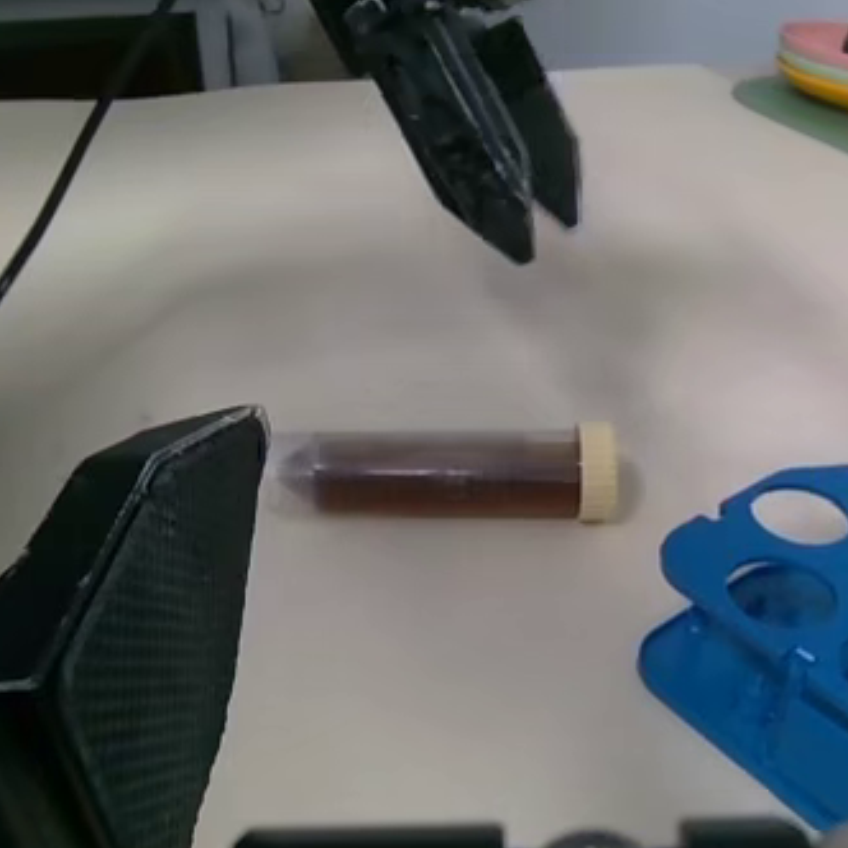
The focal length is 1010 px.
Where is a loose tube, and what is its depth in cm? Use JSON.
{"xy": [445, 473], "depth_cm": 31.9}
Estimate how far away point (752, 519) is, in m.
0.278
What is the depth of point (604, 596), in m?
0.311
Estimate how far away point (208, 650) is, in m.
0.084
